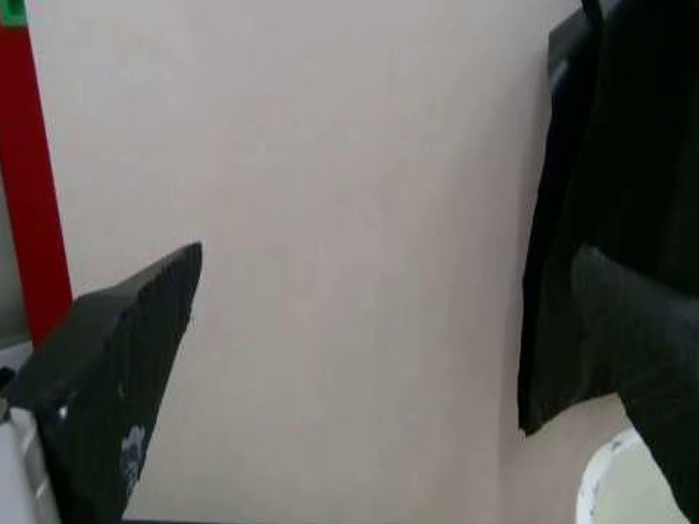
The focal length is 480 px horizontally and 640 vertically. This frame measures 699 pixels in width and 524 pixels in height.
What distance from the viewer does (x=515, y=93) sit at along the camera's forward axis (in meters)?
0.436

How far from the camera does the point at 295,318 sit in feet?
1.660

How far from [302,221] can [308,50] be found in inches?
4.83

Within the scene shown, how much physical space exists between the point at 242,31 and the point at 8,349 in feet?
2.098

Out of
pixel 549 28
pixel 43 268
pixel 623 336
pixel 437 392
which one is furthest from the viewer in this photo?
pixel 43 268

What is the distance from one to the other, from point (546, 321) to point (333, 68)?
0.259 meters

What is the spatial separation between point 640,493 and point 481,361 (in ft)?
0.572

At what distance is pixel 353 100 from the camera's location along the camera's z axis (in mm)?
445

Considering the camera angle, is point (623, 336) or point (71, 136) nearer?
point (623, 336)

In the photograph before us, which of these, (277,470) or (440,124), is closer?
(440,124)

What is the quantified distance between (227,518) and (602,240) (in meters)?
0.477

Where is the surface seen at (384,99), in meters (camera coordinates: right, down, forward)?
(0.034, -0.113, 0.443)

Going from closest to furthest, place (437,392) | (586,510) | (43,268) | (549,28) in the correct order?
(586,510) < (549,28) < (437,392) < (43,268)

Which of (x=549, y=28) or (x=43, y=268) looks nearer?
(x=549, y=28)

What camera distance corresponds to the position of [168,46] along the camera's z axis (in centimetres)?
43.9

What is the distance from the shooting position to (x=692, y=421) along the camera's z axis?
8.2 cm

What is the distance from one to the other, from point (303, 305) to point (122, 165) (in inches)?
8.25

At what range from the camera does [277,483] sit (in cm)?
56.3

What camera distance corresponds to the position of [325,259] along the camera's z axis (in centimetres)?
48.7

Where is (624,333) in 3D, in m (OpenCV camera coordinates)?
(0.058, 0.011, 0.099)

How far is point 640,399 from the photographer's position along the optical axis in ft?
0.312

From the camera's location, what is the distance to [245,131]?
45.6 centimetres

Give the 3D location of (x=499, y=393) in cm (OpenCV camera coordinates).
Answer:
(16.5, 10.8, 52.0)
